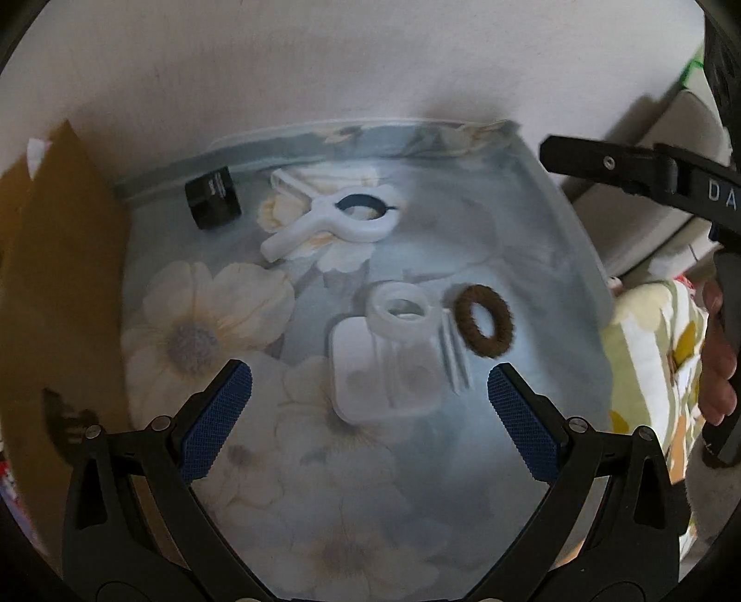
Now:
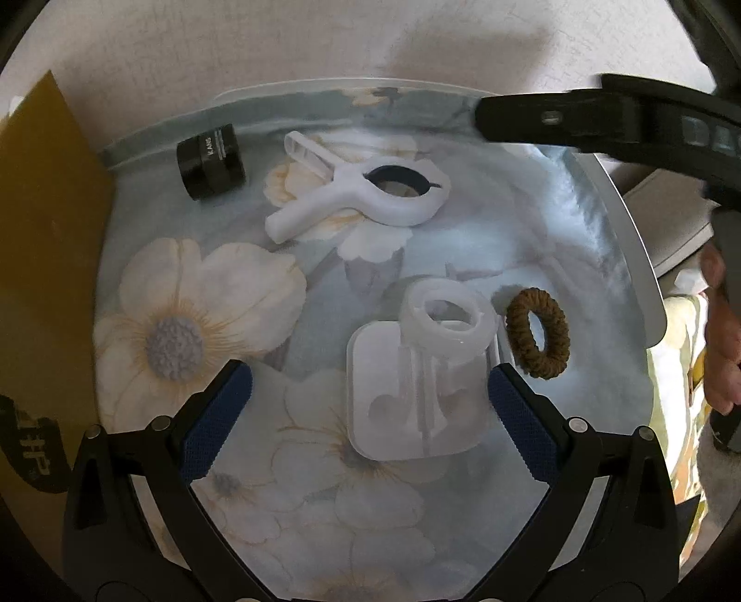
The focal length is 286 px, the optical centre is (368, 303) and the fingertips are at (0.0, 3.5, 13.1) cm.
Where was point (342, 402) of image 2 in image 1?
[327, 380]
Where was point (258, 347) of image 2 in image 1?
[260, 341]
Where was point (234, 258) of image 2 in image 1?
[238, 275]
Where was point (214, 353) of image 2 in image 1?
[227, 349]
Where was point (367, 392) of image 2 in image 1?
[345, 371]
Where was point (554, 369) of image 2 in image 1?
[498, 349]
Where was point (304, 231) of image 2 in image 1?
[290, 251]
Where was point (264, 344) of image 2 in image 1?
[265, 338]
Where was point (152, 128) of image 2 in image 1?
[160, 168]
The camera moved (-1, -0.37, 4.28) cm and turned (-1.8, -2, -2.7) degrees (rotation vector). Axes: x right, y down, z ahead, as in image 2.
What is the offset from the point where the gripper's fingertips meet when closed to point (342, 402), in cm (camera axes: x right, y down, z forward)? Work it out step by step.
Same point in image 1: (327, 380)
Lens distortion: small
With the camera's turn undone = (327, 380) rotated by (1.8, 2, 2.7) degrees = (334, 368)
Shift in y = 368 - 402 = -34 px
Pixels from centre = 368 - 303 = 65 px
Depth = (focal length · move down - pixels from centre · move ahead) / shift = (286 · (-0.37) - 65 · 4.28) / (-34) = (-105.82 - 278.2) / (-34) = -384.02 / (-34) = 11.3 cm
Right of the camera ≈ -1.1 cm
Down from the camera ≈ 4.1 cm
Offset = (right, down, depth) - fingertips = (-1.1, 4.1, 11.3) - (0.0, 3.5, 13.1) = (-1.1, 0.6, -1.8) cm
Would closing now pinch that exact spot? yes
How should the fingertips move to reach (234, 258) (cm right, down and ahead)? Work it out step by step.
Same point in image 1: (238, 275)
Lens distortion: small
With the camera's turn undone = (238, 275) rotated by (1.8, 2, 2.7) degrees = (251, 261)
Shift in x = 251 - 234 = 17 px
Pixels from centre = 251 - 368 = -117 px
Depth = (focal length · move right - pixels from centre · move ahead) / shift = (286 · (-1) - (-117) · 4.28) / 17 = (-286 - (-500.76)) / 17 = 214.76 / 17 = 12.6 cm
Right of the camera ≈ -6.5 cm
Down from the camera ≈ -2.2 cm
Offset = (right, down, depth) - fingertips = (-6.5, -2.2, 12.6) - (0.0, 3.5, 13.1) = (-6.5, -5.7, -0.5) cm
Would closing now pinch that exact spot? no
